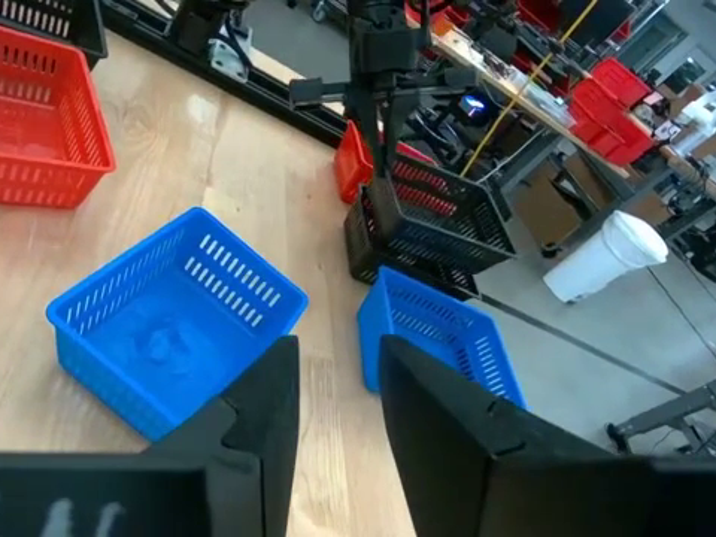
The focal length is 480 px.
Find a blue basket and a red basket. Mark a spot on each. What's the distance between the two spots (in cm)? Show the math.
Blue basket: pixel (167, 321), depth ≈ 35.3 cm
Red basket: pixel (12, 121), depth ≈ 39.3 cm
Difference in the image plane ≈ 21.1 cm
Depth difference = 39.3 − 35.3 = 4.0 cm
Total distance = √(difference in the image plane² + depth difference²) = √(21.1² + 4.0²) = 21.5 cm
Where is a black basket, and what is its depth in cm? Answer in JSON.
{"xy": [436, 211], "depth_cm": 59.4}
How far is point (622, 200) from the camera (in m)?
2.942
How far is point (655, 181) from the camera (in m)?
2.855
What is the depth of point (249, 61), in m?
0.630
